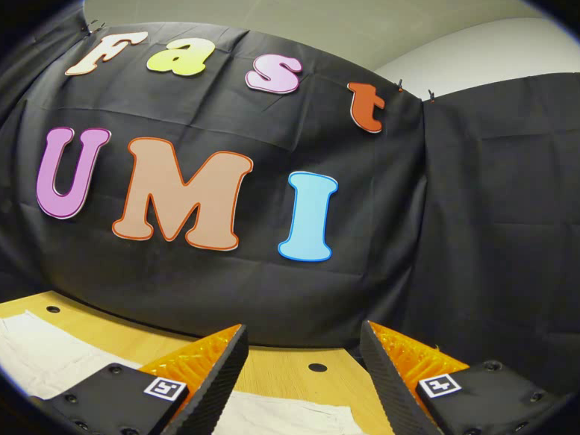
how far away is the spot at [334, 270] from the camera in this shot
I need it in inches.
27

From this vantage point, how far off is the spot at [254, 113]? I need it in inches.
24

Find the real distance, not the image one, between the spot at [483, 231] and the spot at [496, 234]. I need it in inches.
2

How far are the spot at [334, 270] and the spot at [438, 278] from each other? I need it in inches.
17

